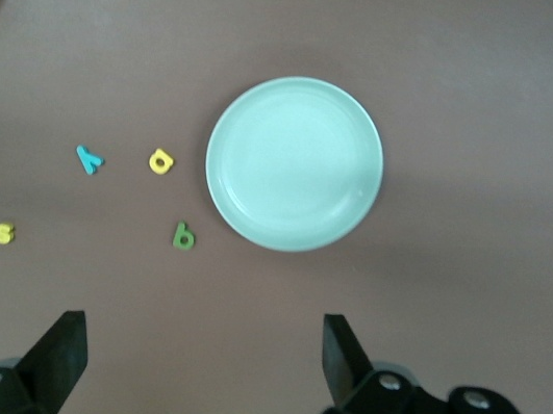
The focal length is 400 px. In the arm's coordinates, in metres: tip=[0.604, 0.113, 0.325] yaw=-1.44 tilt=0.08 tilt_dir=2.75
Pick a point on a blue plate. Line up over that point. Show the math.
Blue plate: at (296, 149)
Where the gripper would land: (234, 176)
Offset right in the image ≈ 0.072 m
Offset up in the image ≈ 0.032 m
Image right, in the arm's axes = (cos(yaw), sin(yaw)) = (cos(-1.44), sin(-1.44)) = (0.130, -0.991)
Image up, in the arm's axes = (-sin(yaw), cos(yaw)) = (0.991, 0.130)
Move = offset right * image right + offset up * image up = 0.072 * (0.130, -0.991) + 0.032 * (0.991, 0.130) = (0.041, -0.067) m
Goal = tip + move = (0.604, 0.113) + (0.041, -0.067) = (0.645, 0.046) m
Length of the move = sqrt(0.041^2 + (-0.067)^2) = 0.079 m
Lined up before moving (within 0.02 m)? 0.079 >= 0.02, so no
